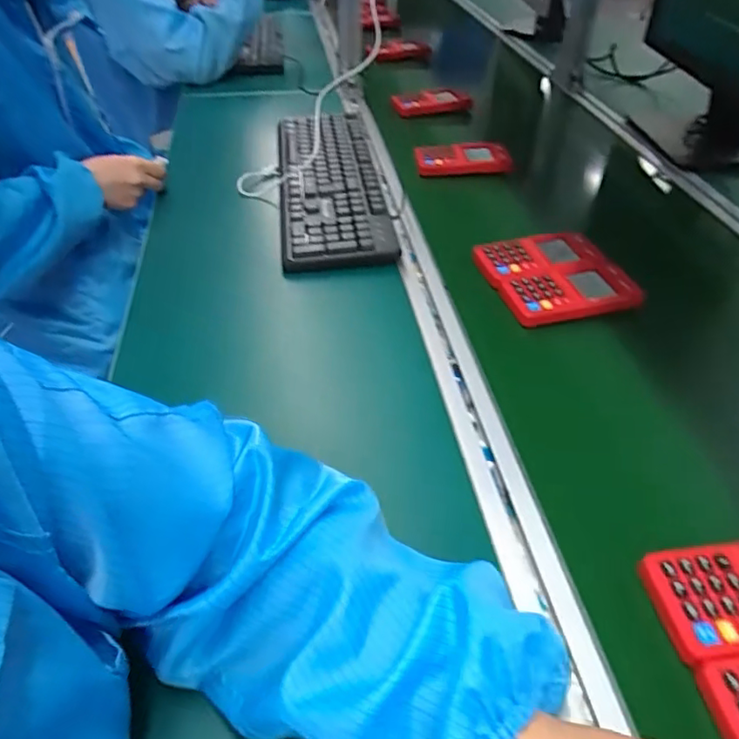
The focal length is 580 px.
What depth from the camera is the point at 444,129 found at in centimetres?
114.1

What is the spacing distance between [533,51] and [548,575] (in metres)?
1.48

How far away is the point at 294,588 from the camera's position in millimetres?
308

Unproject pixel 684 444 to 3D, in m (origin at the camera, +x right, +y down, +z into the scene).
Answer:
(0.575, 0.138, 1.060)

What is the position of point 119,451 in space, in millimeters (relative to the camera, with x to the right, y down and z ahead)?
(-119, 39, 277)

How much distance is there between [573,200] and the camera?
106.0cm

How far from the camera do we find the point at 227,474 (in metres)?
0.31

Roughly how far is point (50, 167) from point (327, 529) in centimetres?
61.2

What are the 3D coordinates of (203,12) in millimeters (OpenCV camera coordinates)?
(-328, -705, 1147)

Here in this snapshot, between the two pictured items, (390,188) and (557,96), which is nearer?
(390,188)

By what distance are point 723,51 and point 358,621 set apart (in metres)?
0.89

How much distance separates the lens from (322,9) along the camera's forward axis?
1841 mm

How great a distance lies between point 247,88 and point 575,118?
0.62 m

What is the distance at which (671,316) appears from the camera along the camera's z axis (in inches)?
37.45

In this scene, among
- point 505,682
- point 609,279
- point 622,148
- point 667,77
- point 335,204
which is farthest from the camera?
point 667,77

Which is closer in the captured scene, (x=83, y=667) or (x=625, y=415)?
(x=83, y=667)

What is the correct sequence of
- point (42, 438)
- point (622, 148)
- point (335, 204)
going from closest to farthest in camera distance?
point (42, 438) < point (335, 204) < point (622, 148)

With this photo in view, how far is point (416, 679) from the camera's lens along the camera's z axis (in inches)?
10.78

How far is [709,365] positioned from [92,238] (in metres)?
0.96

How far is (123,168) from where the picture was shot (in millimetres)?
767

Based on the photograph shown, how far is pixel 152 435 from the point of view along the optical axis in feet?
0.97

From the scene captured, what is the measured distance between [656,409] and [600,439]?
18.9 cm

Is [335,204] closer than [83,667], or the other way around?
[83,667]
